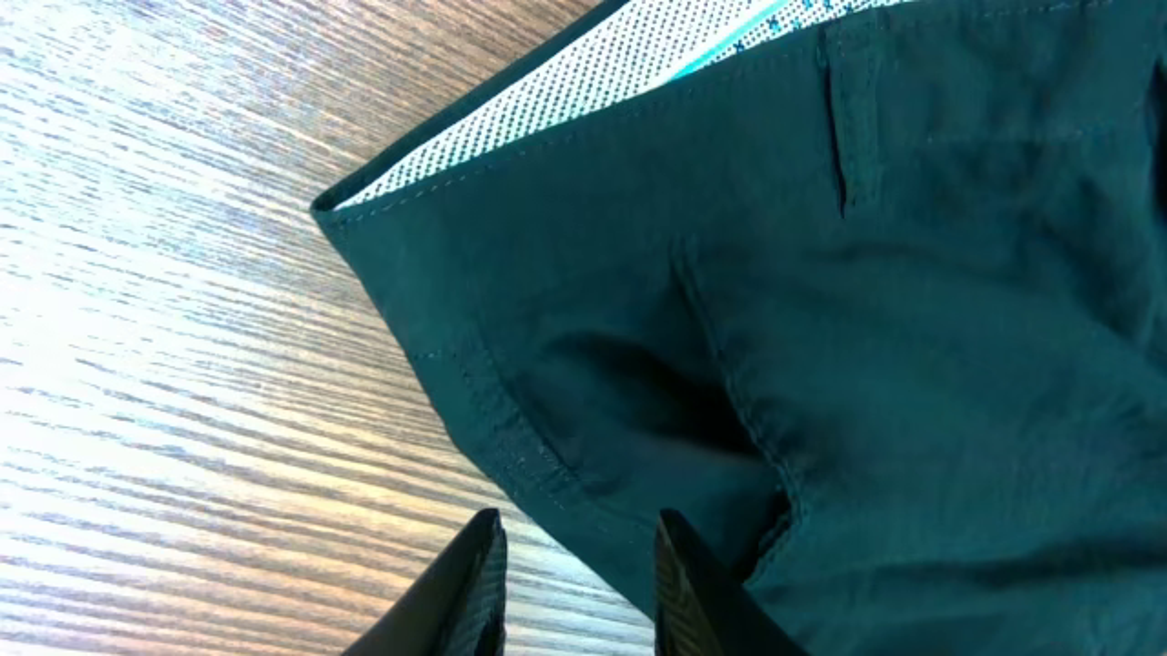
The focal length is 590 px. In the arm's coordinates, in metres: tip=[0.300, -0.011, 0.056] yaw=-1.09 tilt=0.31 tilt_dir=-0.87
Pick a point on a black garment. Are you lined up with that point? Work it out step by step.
Black garment: pixel (772, 307)
Going straight down, the gripper lands at: (505, 364)
Gap right in the image ≈ 0.079 m
Gap up in the image ≈ 0.008 m
Image right, in the arm's axes = (cos(yaw), sin(yaw)) = (cos(-1.09), sin(-1.09)) = (0.462, -0.887)
Image up, in the arm's axes = (-sin(yaw), cos(yaw)) = (0.887, 0.462)
Move = gap right × image right + gap up × image up = 0.079 × (0.462, -0.887) + 0.008 × (0.887, 0.462) = (0.044, -0.066) m
Goal = tip + move = (0.300, -0.011) + (0.044, -0.066) = (0.344, -0.077) m
Distance to move = √(0.044² + (-0.066)²) = 0.079 m
Lined up (within 0.02 m)? 0.079 ≥ 0.02, so no
